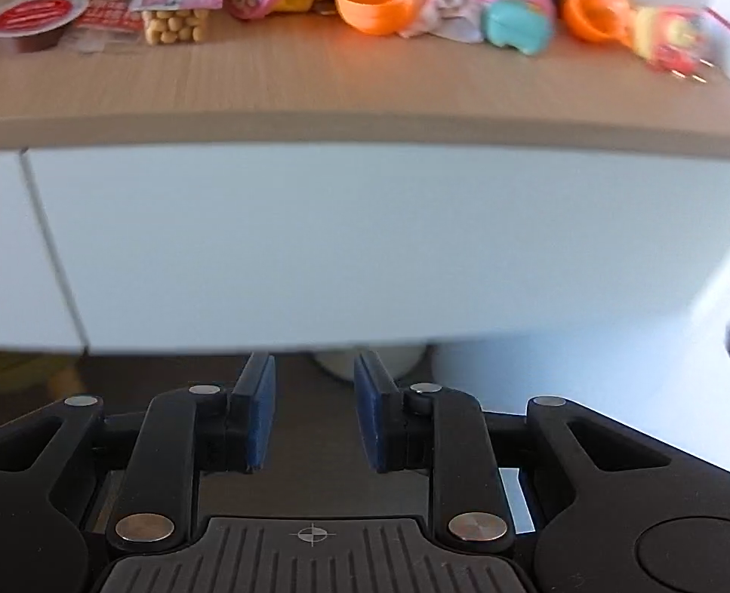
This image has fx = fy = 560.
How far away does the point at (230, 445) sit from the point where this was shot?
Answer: 9.8 cm
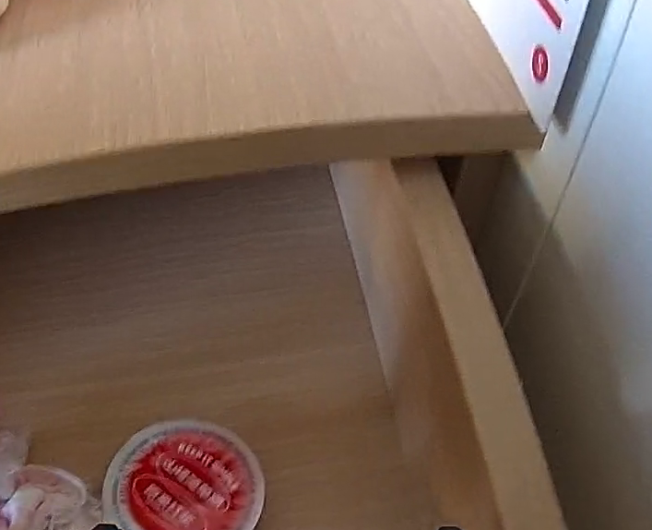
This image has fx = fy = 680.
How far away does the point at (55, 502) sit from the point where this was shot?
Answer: 23.8 cm
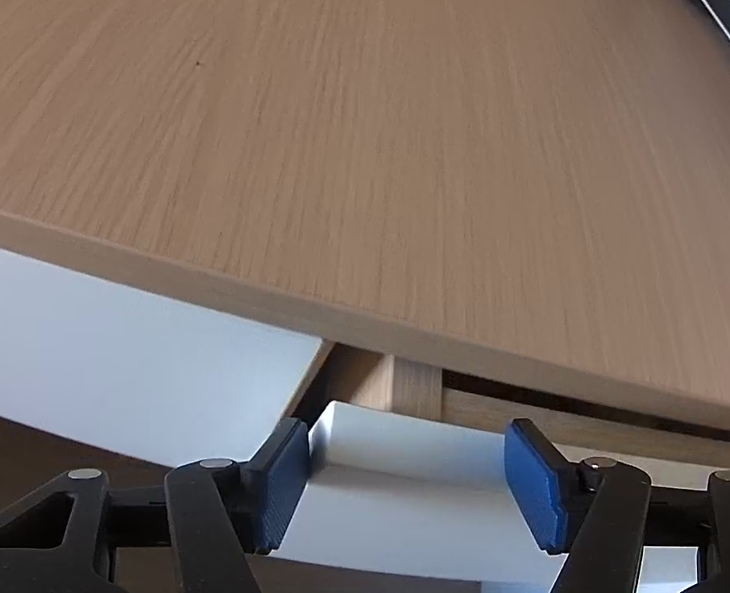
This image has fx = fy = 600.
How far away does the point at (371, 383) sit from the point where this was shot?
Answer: 17.3 cm
